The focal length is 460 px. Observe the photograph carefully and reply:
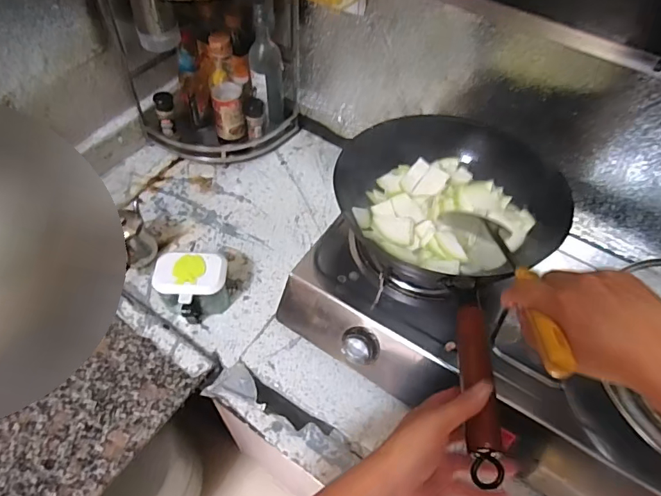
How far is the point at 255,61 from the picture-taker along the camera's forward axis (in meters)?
0.884

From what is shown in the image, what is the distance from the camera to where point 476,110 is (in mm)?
796

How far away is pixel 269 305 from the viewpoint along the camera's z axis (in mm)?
802

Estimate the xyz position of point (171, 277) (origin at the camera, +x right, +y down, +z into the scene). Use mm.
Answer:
(-253, 47, 727)

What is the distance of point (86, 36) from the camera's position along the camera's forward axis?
786 mm

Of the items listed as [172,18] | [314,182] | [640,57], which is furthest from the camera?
[314,182]

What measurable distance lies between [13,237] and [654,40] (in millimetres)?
1400

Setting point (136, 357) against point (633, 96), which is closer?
point (633, 96)

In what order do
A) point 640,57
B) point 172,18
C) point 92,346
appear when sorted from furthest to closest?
point 172,18
point 92,346
point 640,57

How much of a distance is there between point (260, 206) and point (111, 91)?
13.85 inches

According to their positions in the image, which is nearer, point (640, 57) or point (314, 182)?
point (640, 57)

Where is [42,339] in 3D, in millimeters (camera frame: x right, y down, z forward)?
(-435, 138, 686)

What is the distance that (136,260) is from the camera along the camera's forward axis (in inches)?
31.64

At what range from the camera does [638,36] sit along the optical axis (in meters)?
1.103

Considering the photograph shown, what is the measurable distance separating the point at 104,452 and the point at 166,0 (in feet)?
2.312

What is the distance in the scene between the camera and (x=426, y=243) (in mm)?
650

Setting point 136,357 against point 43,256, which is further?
point 136,357

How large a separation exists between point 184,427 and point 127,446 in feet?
1.981

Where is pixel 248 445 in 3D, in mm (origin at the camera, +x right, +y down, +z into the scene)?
(-233, 555, 1291)

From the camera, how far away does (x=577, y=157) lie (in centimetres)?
75.2

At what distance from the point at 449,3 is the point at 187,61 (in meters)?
0.504

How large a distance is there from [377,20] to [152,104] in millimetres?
481

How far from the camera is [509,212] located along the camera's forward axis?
0.674 meters
